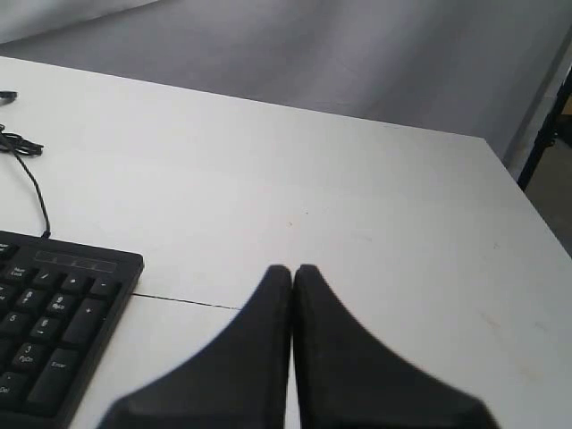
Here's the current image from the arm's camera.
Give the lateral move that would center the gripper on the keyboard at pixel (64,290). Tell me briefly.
It comes to 5.8in to the left.
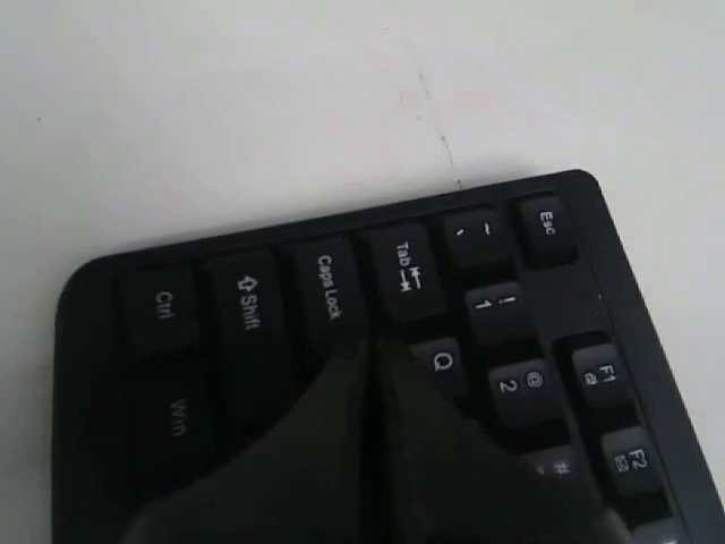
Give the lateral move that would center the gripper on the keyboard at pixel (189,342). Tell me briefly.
It comes to 1.6in to the left.
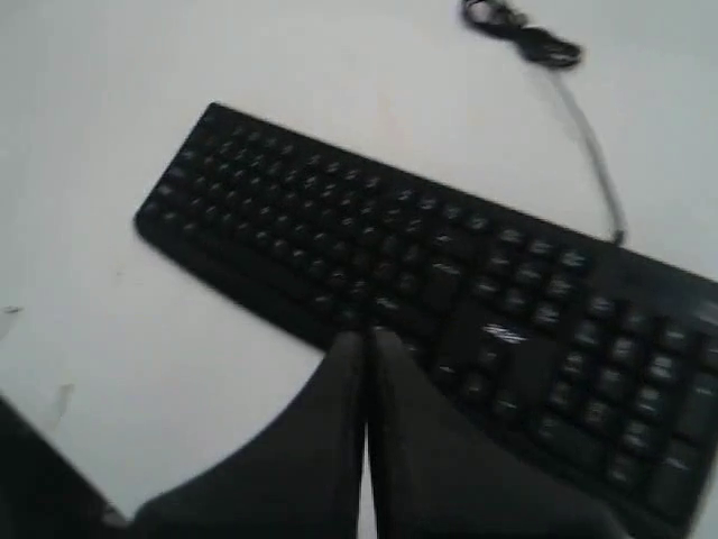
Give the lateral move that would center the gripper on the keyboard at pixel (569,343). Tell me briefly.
It comes to 4.7in to the right.
